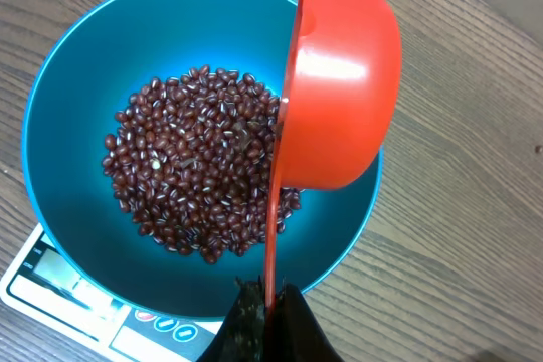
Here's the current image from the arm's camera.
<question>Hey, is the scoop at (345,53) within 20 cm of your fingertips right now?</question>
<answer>yes</answer>
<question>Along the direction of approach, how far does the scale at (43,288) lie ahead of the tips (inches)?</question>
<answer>About 3 in along the axis.</answer>
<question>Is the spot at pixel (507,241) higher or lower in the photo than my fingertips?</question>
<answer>The spot at pixel (507,241) is higher in the photo.</answer>
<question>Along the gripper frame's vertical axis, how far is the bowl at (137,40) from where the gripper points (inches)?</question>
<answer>It's 3 in up in the gripper's frame.</answer>
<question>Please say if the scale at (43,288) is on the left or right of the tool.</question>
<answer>Left, no doubt.</answer>
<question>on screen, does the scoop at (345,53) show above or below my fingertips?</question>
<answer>The scoop at (345,53) appears above the fingertips in the photo.</answer>
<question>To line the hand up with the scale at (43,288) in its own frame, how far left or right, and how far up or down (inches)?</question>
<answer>Move 6 in left and 3 in down.</answer>
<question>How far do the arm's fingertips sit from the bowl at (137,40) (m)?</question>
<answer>0.16 m in a straight line.</answer>
